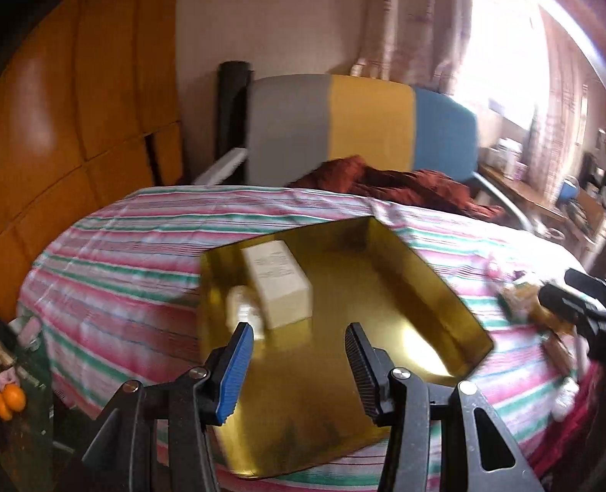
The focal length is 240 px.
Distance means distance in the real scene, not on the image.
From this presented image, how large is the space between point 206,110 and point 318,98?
679 mm

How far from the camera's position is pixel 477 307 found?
0.278m

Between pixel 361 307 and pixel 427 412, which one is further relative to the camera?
pixel 361 307

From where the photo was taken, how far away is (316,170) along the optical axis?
67.5 cm

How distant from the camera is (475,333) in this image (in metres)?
0.200

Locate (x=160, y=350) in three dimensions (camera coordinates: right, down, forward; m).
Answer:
(-0.172, 0.123, 0.226)

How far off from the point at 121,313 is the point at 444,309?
450 mm

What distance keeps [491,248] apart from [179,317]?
617 mm

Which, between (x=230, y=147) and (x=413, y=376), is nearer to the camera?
(x=413, y=376)

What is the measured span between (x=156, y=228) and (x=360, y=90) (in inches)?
37.53

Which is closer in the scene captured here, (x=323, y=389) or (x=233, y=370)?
(x=233, y=370)

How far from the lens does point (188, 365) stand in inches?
8.47

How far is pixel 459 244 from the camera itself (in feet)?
1.353

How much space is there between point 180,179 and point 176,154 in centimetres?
15.6

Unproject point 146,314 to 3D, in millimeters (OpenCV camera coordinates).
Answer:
(-220, 91, 269)

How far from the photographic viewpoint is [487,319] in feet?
0.849

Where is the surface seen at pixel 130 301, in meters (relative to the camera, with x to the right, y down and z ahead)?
(-0.265, 0.079, 0.284)

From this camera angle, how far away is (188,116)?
114.4 cm

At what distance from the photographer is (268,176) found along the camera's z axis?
105.1cm

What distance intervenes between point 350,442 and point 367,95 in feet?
3.670

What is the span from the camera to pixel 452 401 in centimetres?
5.7

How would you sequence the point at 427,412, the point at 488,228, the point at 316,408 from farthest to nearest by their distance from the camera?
1. the point at 488,228
2. the point at 316,408
3. the point at 427,412

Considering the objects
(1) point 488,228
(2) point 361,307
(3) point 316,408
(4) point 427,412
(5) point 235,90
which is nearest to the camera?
(4) point 427,412
